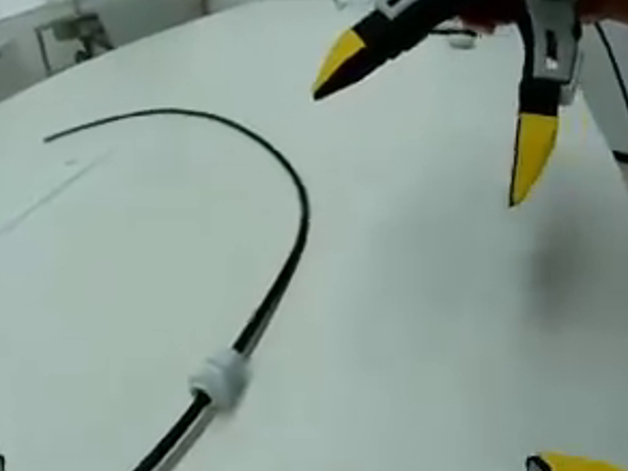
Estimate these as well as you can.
Operator: How far off is pixel <478, 248> from whoever took this picture?
Robot: 32.5 cm.
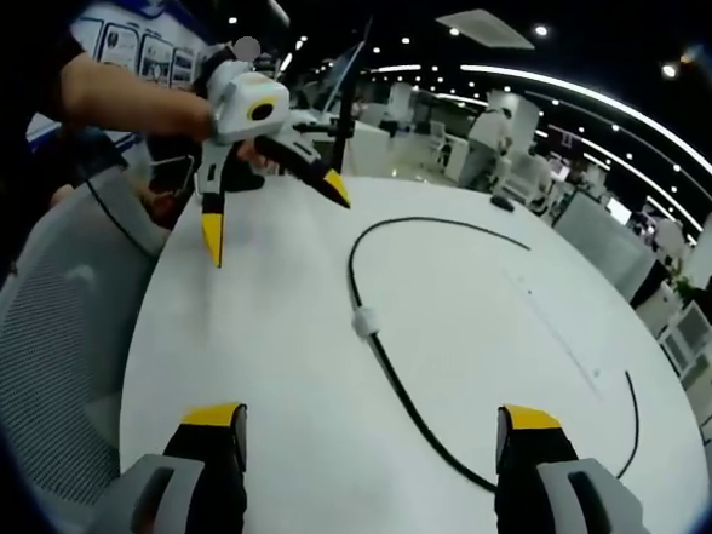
Operator: How far off is pixel <443, 414> from whoever took this picture?
Robot: 20.3 cm.
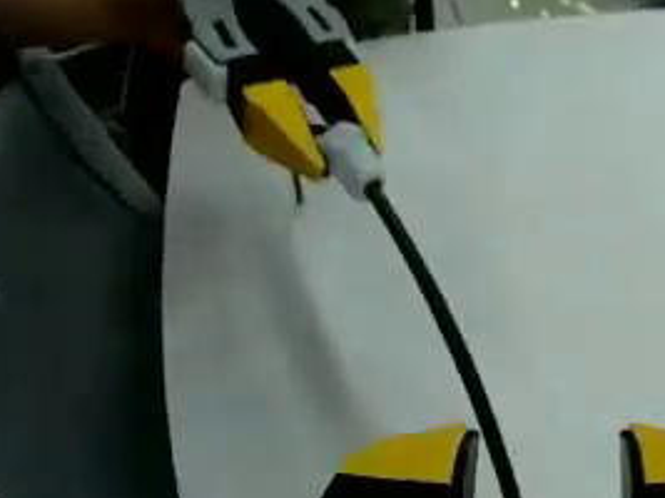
Operator: How far off is pixel <459, 262> from whoever took this picture?
Robot: 35.3 cm.
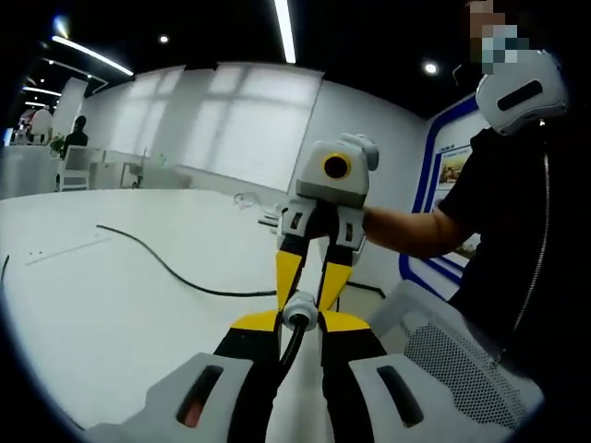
Operator: How far off is pixel <445, 295> from whoever took this picture?
Robot: 130.7 cm.
